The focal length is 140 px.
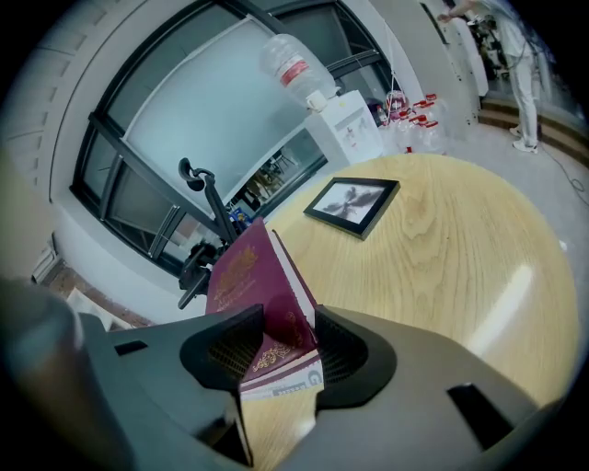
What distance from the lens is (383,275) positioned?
0.453 ft

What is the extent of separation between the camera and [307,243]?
0.25m

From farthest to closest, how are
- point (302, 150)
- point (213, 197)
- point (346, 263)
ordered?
point (302, 150) → point (213, 197) → point (346, 263)

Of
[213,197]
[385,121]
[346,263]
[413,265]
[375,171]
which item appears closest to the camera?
[413,265]

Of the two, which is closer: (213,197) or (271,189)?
(213,197)

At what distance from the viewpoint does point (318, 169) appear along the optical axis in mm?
1296

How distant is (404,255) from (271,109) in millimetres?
1415

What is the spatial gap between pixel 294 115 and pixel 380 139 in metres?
0.79

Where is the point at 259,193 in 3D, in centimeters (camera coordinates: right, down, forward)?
(-34.6, -47.5, 146.0)

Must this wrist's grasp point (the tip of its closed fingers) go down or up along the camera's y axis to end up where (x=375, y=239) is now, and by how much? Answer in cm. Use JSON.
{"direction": "up", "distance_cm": 5.0}

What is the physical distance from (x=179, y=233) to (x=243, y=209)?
846 mm

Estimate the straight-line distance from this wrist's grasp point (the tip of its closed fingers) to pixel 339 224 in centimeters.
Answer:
15.3

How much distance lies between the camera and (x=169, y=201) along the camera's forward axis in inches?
40.80

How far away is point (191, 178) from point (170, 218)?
33.95 inches

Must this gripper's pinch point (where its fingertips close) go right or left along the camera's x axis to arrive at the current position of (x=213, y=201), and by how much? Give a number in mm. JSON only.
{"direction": "left", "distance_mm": 380}

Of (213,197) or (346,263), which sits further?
(213,197)

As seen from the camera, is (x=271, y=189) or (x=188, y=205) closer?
(x=188, y=205)

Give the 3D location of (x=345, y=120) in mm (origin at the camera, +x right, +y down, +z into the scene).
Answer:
(284, -614, 583)

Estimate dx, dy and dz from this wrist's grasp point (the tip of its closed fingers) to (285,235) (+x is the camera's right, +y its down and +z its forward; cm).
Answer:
(-0.7, -5.6, 20.6)

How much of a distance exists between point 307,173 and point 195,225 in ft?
4.43

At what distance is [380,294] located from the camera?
128 mm

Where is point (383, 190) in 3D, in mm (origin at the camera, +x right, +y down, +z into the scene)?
(144, -73, 190)

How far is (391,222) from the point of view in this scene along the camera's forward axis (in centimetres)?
16.6

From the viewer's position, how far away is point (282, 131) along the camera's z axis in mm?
1068

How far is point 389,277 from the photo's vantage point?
132mm

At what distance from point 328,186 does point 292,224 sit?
0.397 feet

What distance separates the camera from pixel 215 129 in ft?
3.01
